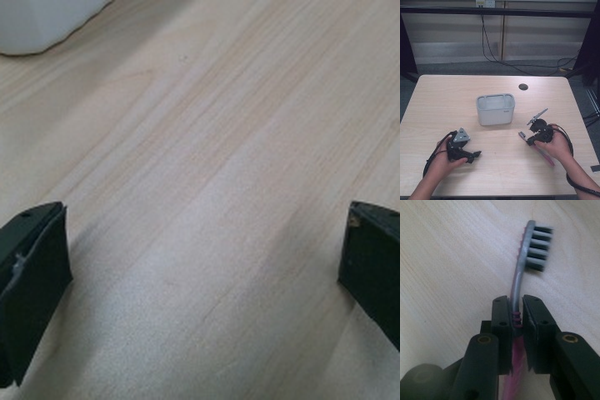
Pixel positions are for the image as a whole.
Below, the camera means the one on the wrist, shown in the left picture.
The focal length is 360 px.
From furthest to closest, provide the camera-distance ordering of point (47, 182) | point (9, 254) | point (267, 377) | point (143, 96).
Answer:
point (143, 96) > point (47, 182) > point (267, 377) > point (9, 254)

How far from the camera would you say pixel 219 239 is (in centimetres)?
11.2

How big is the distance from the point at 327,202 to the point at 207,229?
0.132 feet

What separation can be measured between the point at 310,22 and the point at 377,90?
4.6 cm

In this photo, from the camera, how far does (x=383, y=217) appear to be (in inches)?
3.32

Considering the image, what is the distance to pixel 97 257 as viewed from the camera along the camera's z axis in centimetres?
10.6

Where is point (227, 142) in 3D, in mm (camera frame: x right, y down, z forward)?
(9, -20, 130)

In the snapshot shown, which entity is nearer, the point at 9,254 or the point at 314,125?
the point at 9,254

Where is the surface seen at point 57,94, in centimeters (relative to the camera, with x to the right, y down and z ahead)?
(-5.5, -4.1, 13.5)

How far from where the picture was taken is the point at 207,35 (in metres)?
0.157

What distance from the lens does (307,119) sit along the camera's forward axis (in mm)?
137

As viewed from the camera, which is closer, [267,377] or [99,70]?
[267,377]

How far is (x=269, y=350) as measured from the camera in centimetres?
9.7

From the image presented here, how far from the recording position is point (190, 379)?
3.63 inches

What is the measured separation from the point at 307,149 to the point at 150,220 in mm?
61

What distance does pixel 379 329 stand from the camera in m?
0.102

